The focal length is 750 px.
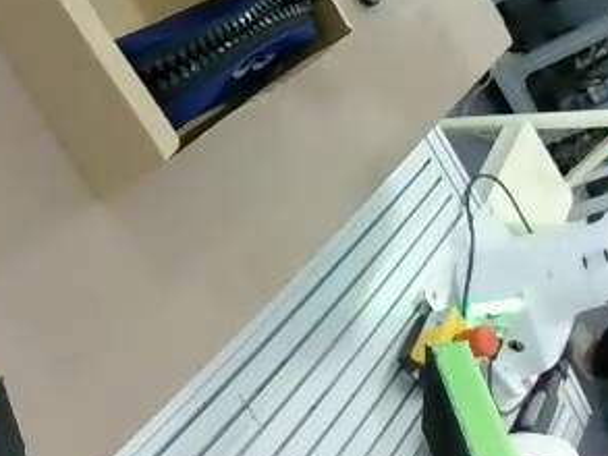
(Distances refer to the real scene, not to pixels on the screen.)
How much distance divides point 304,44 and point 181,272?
0.199m

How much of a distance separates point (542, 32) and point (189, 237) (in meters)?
2.444

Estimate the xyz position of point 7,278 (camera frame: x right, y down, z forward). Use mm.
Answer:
(-181, 33, 438)

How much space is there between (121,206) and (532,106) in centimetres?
227.8

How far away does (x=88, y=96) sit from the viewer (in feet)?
1.474

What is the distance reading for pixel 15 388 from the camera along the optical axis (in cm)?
42.5

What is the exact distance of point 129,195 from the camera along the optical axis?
517mm

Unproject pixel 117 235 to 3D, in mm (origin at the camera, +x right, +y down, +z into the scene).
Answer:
(-127, 6, 503)

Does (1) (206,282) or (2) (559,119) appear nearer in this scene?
(1) (206,282)

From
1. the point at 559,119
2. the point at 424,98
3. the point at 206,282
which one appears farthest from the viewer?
the point at 559,119

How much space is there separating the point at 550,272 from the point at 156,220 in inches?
21.89

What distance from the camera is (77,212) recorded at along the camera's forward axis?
0.484 m

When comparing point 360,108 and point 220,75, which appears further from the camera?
point 360,108

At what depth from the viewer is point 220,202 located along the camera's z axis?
22.60 inches

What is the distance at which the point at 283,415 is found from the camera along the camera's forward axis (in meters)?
0.742

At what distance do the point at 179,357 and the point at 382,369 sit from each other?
0.395m

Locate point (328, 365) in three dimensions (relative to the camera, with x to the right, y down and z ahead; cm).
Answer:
(2.8, 14.8, 80.2)

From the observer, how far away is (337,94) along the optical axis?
70.3cm

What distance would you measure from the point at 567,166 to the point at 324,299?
93.1cm

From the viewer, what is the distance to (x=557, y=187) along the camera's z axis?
1.423 metres

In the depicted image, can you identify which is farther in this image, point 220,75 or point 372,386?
point 372,386

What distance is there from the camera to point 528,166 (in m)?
1.356

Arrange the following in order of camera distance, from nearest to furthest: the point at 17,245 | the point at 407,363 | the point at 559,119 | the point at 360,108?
the point at 17,245
the point at 360,108
the point at 407,363
the point at 559,119
